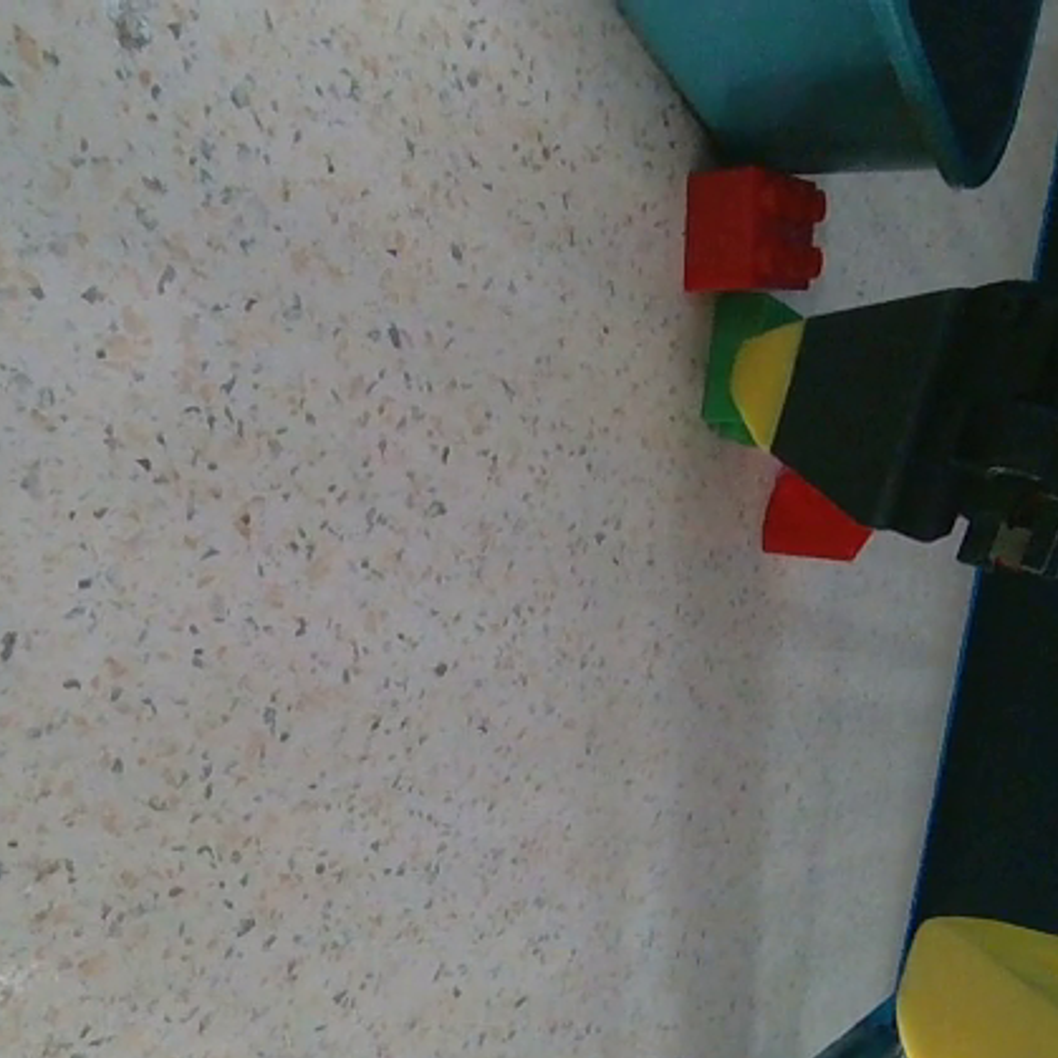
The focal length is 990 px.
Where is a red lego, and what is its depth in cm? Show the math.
Position in the image: (751, 215)
Opposite edges: (754, 167), (754, 289)
Span in the image = 289 - 167 = 122 px
Real span: about 3.2 cm
Distance from the camera = focal length * real span / span in the image = 990 * 3.2 / 122 = 26.0 cm
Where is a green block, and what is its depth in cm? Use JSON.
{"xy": [746, 314], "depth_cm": 29.6}
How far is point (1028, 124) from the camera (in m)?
0.565
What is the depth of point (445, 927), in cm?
24.1
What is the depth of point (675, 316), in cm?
28.2
